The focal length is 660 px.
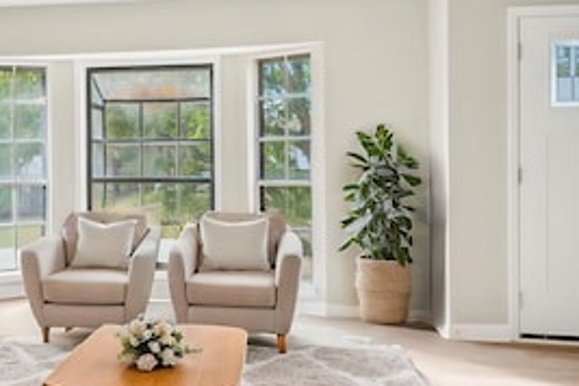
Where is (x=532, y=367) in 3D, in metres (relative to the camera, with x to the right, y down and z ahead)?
(1.43, 1.05, 4.33)

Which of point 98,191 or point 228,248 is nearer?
point 228,248

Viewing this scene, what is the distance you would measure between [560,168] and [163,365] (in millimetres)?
3212

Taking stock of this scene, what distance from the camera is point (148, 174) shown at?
5.86m

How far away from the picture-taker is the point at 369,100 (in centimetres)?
534

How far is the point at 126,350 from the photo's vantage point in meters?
2.75

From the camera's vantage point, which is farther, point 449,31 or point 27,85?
point 27,85

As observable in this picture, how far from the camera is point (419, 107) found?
5.34m

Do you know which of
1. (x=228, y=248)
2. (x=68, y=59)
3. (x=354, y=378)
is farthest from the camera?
(x=68, y=59)

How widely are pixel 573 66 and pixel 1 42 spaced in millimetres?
4496

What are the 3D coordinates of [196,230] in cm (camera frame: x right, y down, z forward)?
(-72, 28, 492)

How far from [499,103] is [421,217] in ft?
3.49

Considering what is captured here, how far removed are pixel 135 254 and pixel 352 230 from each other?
180 centimetres

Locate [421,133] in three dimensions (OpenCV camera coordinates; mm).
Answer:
(993, -475, 5338)

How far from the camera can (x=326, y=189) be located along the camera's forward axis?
537 centimetres

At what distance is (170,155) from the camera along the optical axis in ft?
19.2

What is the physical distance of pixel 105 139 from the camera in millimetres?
5863

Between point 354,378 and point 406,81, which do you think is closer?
point 354,378

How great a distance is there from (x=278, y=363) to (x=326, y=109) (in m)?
2.14

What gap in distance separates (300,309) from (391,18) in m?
2.44

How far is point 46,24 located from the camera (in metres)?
5.41

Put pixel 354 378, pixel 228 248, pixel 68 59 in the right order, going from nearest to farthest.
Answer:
1. pixel 354 378
2. pixel 228 248
3. pixel 68 59

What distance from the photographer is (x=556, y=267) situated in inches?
191
